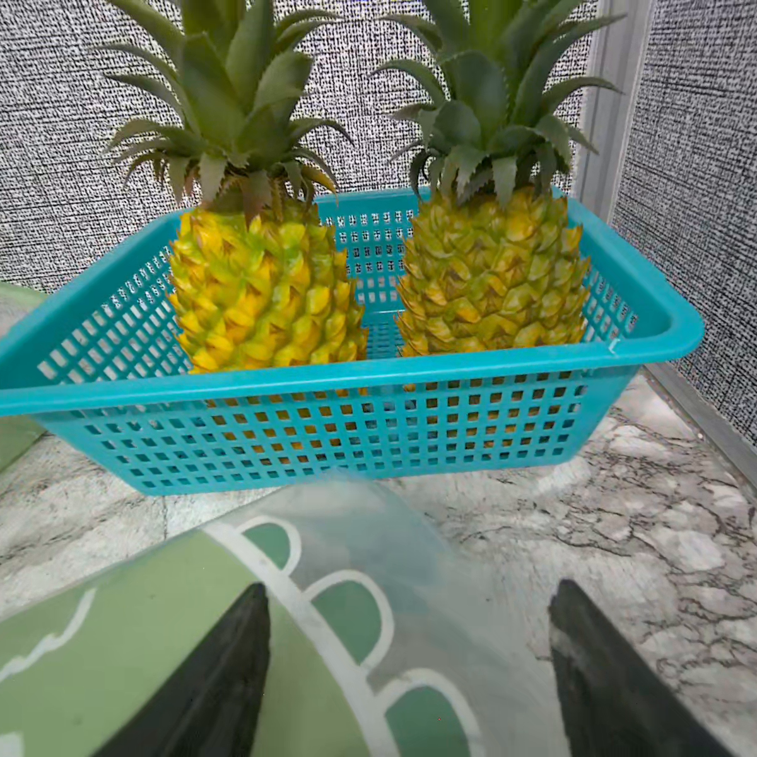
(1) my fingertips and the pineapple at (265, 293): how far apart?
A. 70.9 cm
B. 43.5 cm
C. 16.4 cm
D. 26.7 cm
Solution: C. 16.4 cm
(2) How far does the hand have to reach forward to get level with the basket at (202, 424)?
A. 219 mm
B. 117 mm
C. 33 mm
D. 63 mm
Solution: B. 117 mm
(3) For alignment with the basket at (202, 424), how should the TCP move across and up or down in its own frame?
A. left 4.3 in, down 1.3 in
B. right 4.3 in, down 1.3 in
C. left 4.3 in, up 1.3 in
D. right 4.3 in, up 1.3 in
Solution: A. left 4.3 in, down 1.3 in
